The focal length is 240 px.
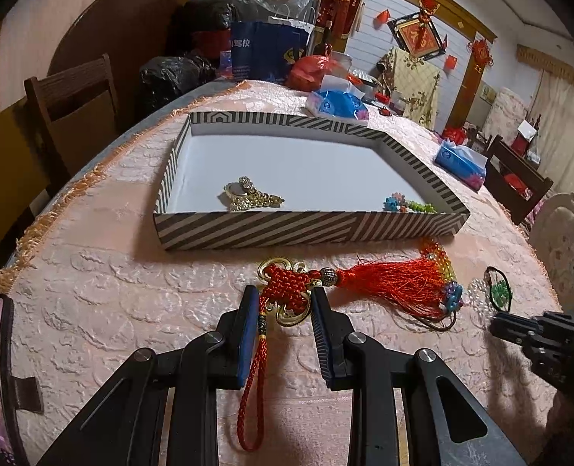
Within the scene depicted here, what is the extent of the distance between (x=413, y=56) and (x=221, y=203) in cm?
318.3

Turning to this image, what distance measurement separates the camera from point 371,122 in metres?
0.579

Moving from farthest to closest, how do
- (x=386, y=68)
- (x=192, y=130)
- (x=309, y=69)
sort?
1. (x=386, y=68)
2. (x=309, y=69)
3. (x=192, y=130)

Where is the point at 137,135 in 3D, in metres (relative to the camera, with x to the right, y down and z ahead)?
(-0.230, -0.154, 0.289)

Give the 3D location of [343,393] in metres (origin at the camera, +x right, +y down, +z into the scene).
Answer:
(0.033, 0.092, 0.110)

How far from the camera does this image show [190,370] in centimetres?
5.9

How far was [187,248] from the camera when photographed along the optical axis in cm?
16.1

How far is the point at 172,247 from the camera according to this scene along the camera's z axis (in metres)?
0.156

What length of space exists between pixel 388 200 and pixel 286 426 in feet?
0.794

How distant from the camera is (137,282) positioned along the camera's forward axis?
0.442ft

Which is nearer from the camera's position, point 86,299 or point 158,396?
point 158,396

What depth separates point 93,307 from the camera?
11.2 cm

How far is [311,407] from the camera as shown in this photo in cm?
10.2

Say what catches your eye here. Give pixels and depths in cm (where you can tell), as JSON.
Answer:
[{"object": "red Chinese knot tassel", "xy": [290, 287], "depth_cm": 13.1}, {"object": "colourful bracelet", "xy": [408, 206]}, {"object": "gold watch", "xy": [247, 196], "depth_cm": 20.7}, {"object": "striped box", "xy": [270, 227], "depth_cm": 16.3}]

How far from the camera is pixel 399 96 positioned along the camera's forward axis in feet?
2.601

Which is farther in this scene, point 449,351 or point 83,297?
point 449,351

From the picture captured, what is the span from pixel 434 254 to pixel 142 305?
0.261 meters

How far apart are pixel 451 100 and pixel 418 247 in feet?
11.669
